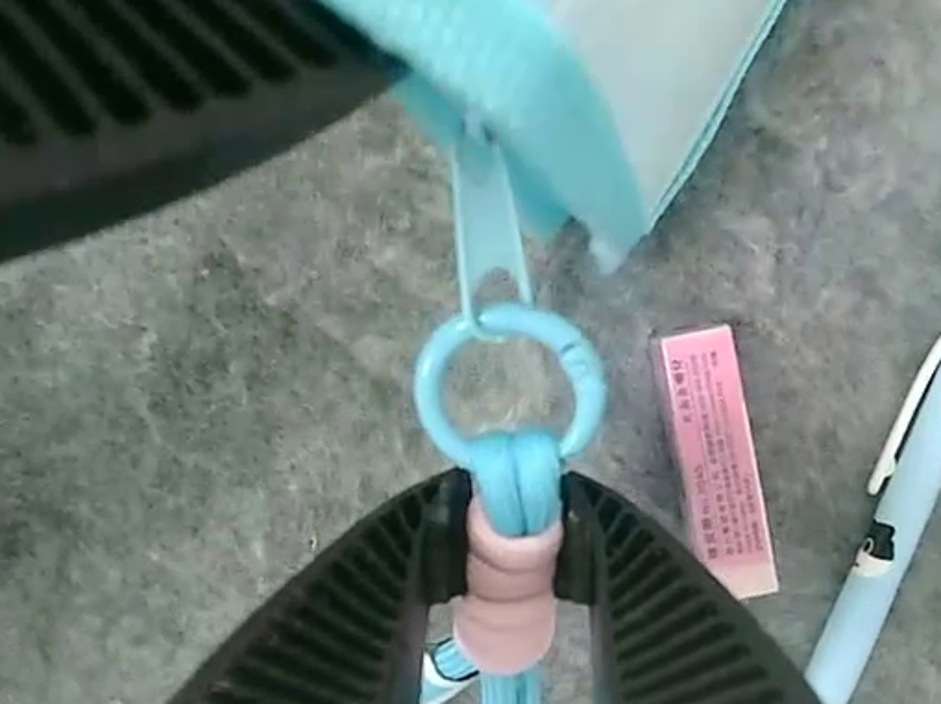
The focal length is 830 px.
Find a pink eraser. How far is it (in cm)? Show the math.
Location: (705, 411)
Edges: (680, 472), (754, 458)
Size in pixels = √((754 − 680)² + (472 − 458)²) = 75 px
True size ≈ 1.6 cm
Distance = focal length × true size / size in pixels = 830 × 1.6 / 75 = 17.7 cm
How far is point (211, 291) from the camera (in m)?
0.184
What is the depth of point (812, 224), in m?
0.190
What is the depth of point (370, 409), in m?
0.188
